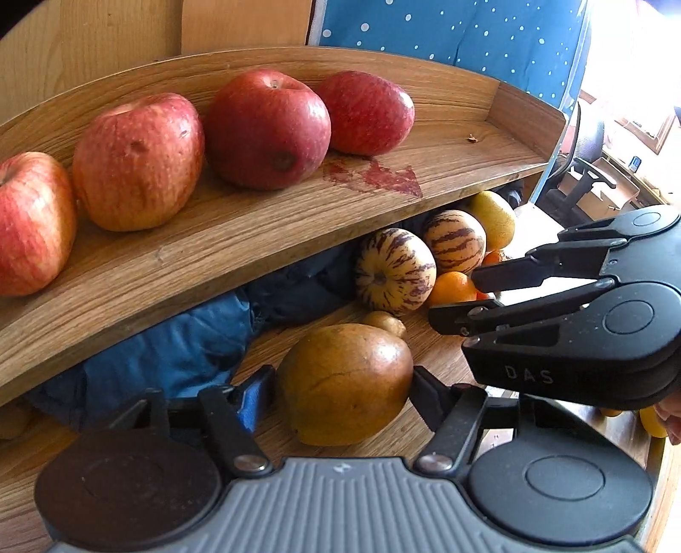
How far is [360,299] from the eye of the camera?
20.2cm

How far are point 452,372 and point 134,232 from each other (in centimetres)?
19.4

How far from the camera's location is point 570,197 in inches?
44.50

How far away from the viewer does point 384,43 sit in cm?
19.9

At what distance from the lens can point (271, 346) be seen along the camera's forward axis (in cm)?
17.7

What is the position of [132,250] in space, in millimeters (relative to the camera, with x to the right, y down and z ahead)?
(-93, -19, 117)

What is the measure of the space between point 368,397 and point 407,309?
0.080 m

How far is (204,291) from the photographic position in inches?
4.70

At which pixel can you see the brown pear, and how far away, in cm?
[347, 383], 11.2 cm

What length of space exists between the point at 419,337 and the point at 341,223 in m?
0.092

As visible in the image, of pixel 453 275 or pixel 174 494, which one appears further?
pixel 453 275

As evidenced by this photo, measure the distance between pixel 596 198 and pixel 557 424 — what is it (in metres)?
1.586

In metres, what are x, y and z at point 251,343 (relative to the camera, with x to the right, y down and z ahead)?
(-0.052, 0.029, 0.175)

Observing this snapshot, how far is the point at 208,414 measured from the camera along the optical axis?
7.8 centimetres

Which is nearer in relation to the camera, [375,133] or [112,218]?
[112,218]

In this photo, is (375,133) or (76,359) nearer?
(76,359)

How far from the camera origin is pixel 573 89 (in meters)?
0.321

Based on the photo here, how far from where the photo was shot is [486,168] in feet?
0.789
